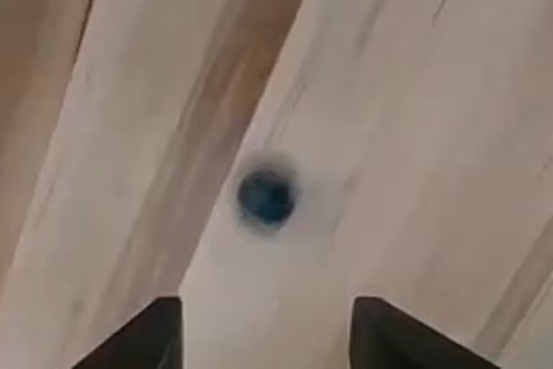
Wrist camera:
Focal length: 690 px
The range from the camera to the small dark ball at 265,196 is 6.9 in.
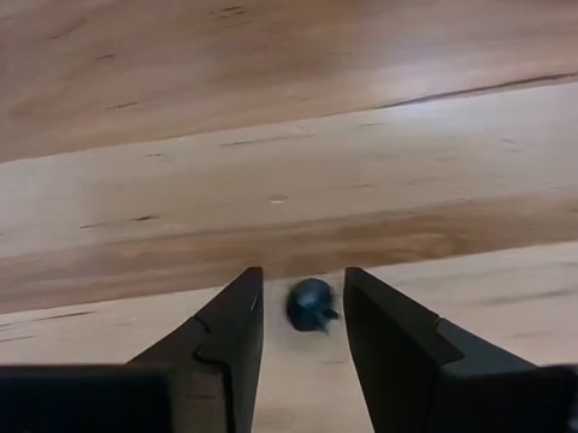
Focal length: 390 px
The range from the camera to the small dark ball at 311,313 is 4.5 in.
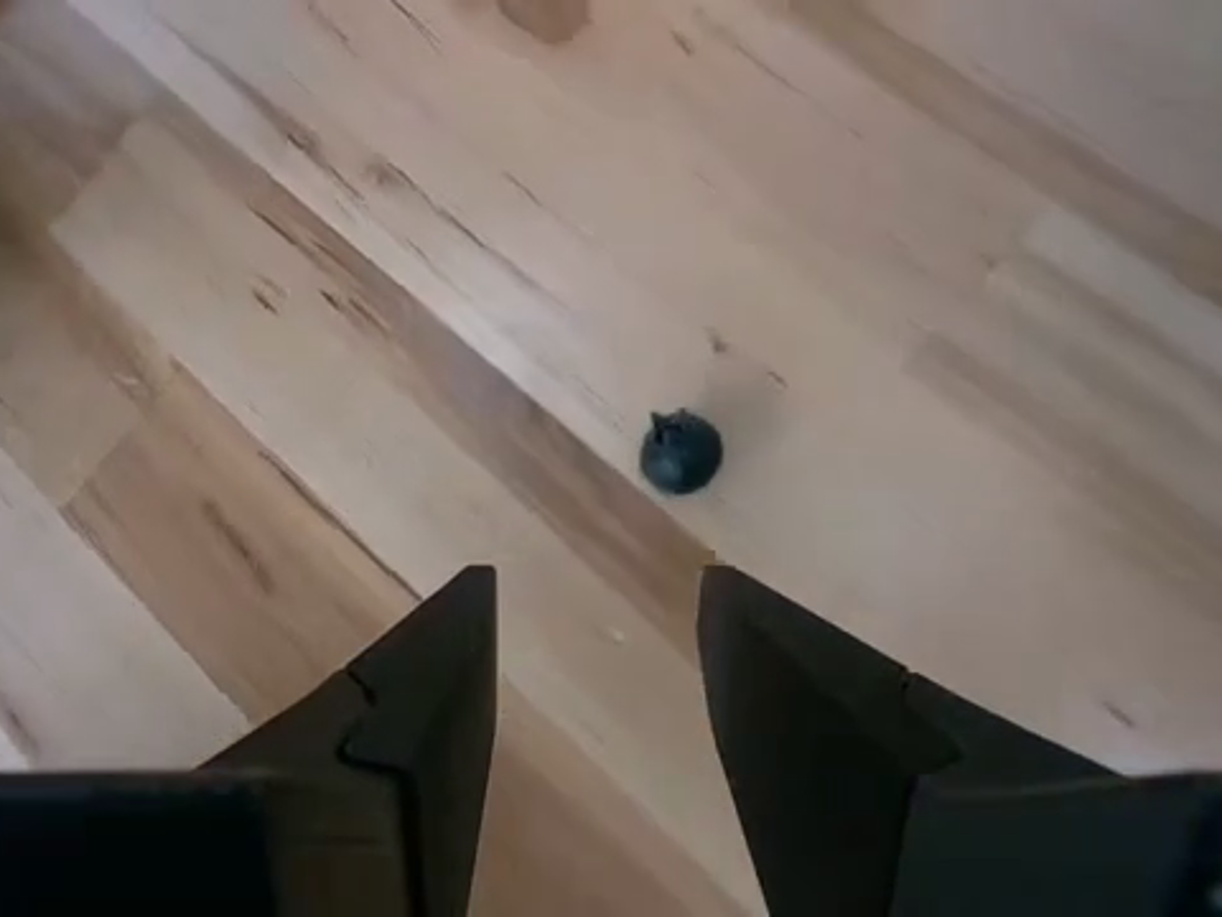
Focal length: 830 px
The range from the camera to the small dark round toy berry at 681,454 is 5.8 in.
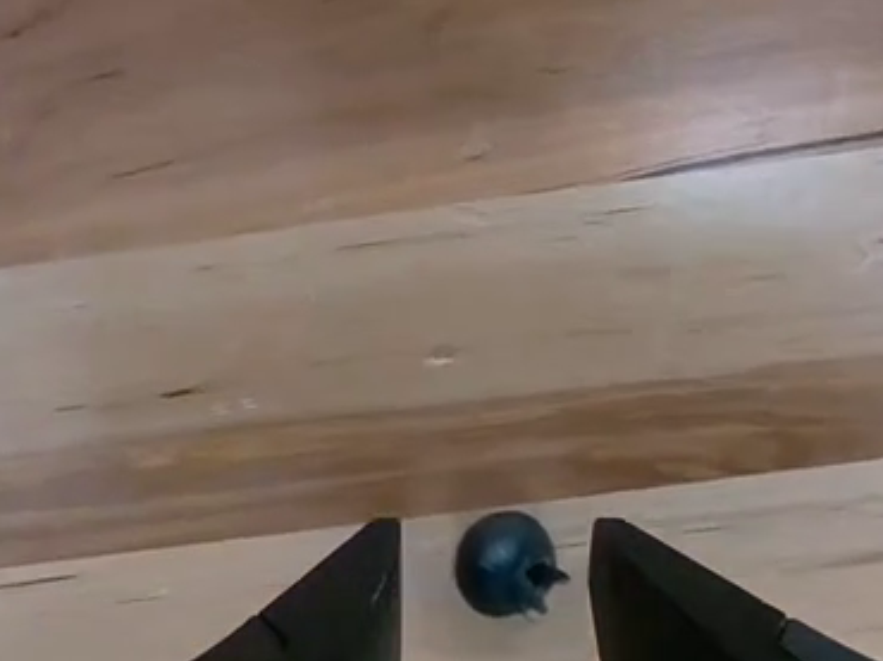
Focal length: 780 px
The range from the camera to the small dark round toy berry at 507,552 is 4.5 in.
